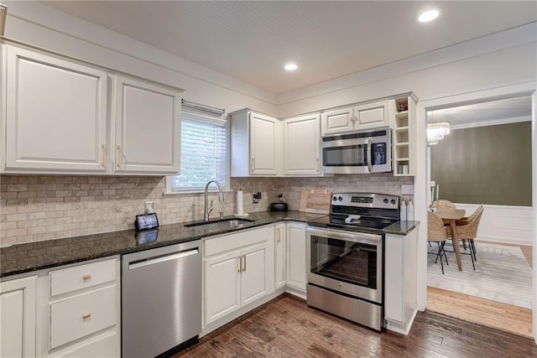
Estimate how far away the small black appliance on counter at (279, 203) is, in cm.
377.3
